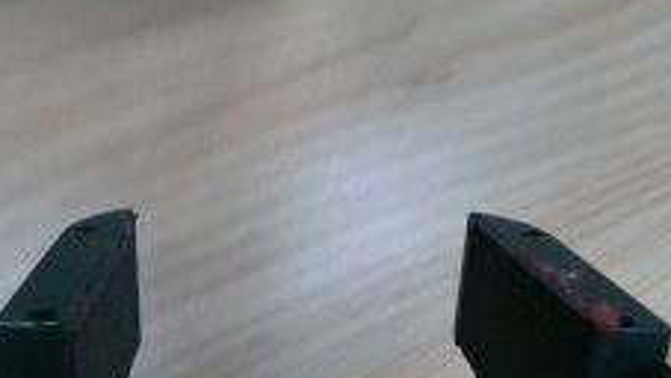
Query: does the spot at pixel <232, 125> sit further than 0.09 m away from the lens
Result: yep
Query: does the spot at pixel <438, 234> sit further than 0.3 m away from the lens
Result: nope
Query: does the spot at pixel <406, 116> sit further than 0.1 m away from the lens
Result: yep
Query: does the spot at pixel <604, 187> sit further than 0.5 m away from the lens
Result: nope
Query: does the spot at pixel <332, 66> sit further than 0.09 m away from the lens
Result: yep
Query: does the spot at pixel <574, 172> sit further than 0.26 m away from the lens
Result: nope
